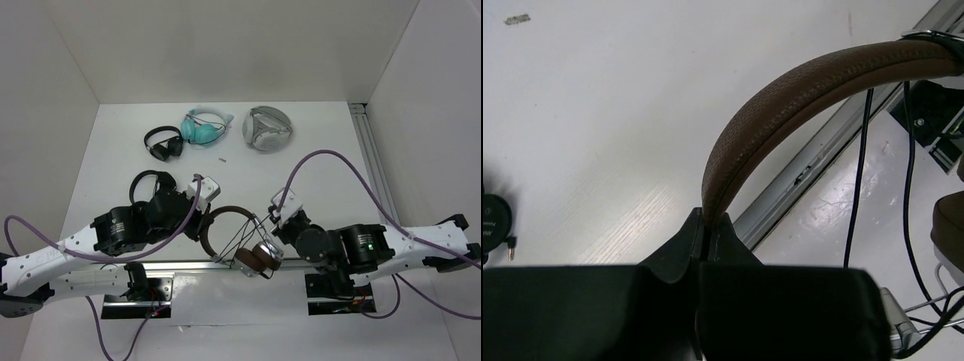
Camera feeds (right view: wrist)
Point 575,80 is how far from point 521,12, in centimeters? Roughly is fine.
Best guess: 11cm.

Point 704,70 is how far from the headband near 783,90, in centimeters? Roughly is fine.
Best guess: 31cm.

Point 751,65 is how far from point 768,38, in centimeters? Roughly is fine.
Best guess: 5cm.

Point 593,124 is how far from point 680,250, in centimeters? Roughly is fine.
Best guess: 33cm.

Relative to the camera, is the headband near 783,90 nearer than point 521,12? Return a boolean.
True

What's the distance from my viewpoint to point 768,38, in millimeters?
I'd say 405mm.

